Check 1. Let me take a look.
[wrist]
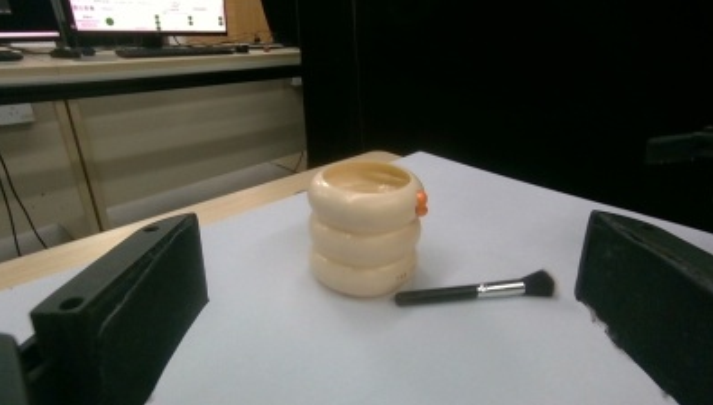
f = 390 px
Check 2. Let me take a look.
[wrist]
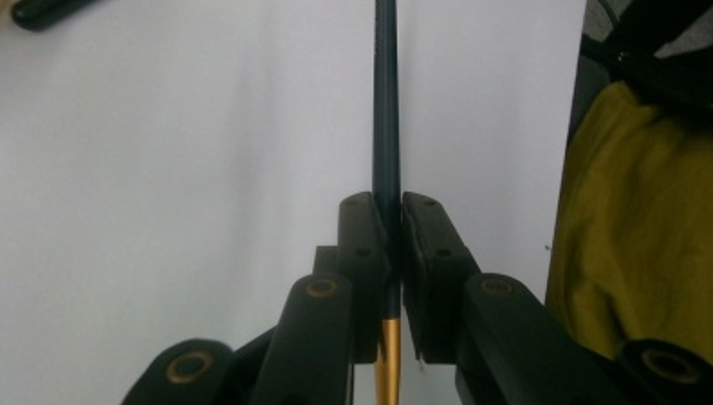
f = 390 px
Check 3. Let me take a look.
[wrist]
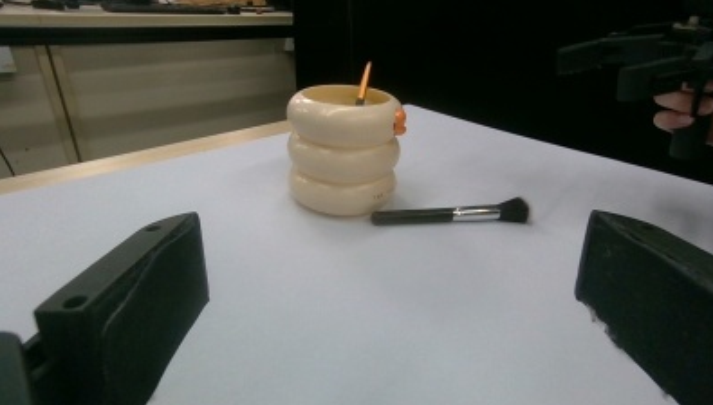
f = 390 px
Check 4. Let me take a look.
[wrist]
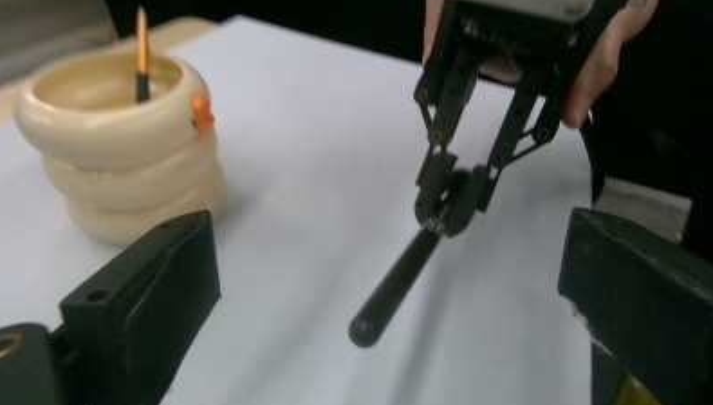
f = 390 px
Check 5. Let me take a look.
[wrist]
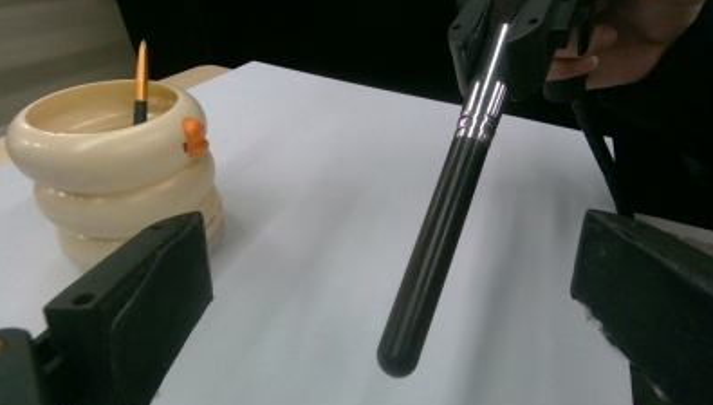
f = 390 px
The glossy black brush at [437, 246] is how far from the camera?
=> roughly 0.4 feet
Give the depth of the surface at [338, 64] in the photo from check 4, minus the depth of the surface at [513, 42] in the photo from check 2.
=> 1.0 feet
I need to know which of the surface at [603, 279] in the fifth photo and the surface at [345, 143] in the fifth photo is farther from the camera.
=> the surface at [345, 143] in the fifth photo
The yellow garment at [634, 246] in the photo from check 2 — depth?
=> roughly 0.8 feet
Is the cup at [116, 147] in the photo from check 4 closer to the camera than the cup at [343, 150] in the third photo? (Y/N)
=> Y
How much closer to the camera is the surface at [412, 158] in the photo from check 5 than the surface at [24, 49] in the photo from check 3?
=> 2.4 feet
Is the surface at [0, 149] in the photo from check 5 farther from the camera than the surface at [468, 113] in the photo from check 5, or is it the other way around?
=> the surface at [0, 149] in the photo from check 5
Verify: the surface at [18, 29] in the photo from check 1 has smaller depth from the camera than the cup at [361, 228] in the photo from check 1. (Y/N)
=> N
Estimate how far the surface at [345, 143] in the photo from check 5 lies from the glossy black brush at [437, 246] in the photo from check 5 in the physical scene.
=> roughly 1.0 feet
